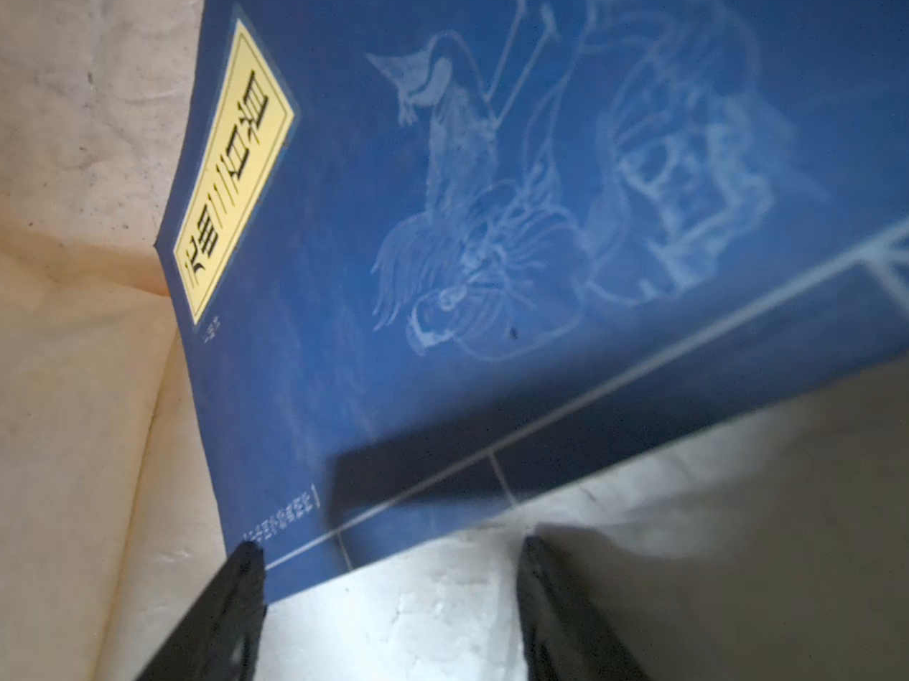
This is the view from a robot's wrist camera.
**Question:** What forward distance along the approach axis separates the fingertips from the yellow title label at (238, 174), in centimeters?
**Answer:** roughly 6.4cm

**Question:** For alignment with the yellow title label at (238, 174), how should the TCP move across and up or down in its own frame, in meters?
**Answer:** left 0.042m; up 0.057m

